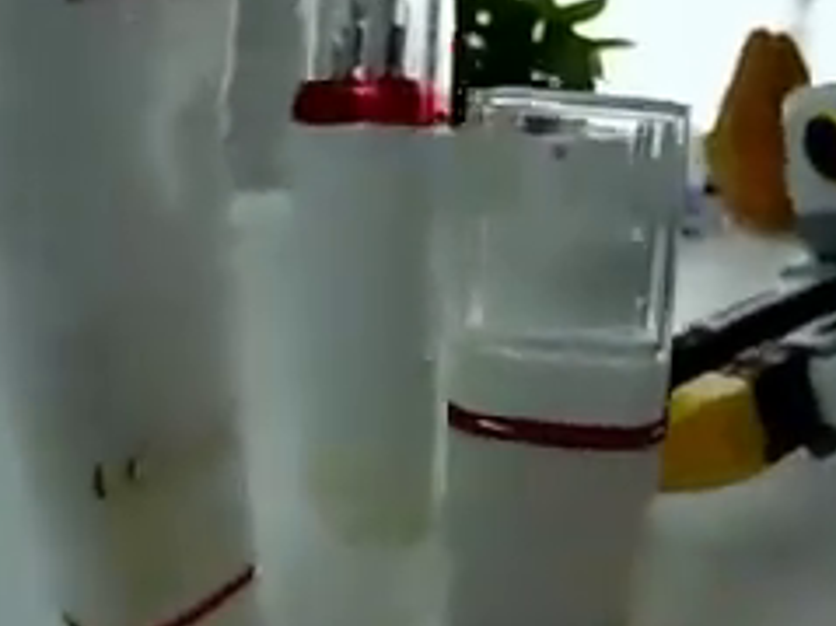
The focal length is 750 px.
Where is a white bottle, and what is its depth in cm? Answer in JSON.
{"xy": [564, 180], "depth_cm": 8.9}
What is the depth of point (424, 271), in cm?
20.0
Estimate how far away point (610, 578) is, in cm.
9.9
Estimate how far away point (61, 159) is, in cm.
8.9
